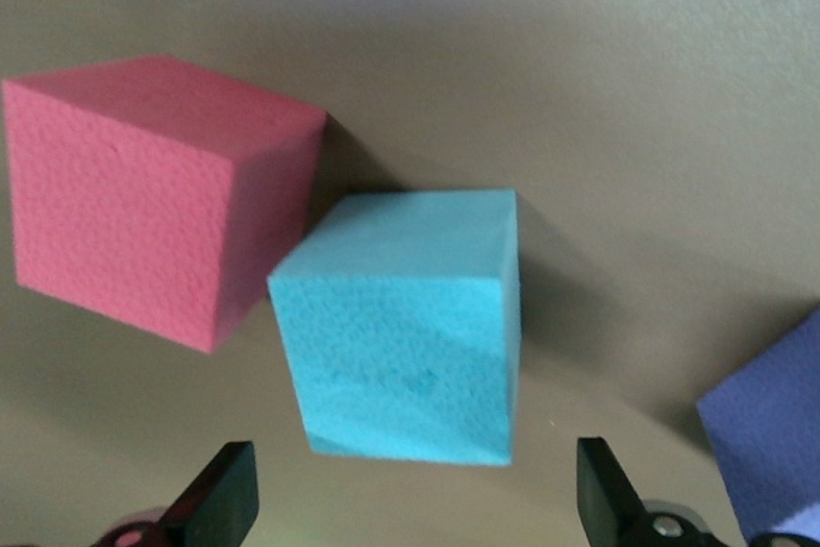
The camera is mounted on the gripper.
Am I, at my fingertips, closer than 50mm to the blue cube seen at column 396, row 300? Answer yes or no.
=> No.
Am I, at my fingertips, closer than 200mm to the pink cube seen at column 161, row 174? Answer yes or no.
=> Yes.
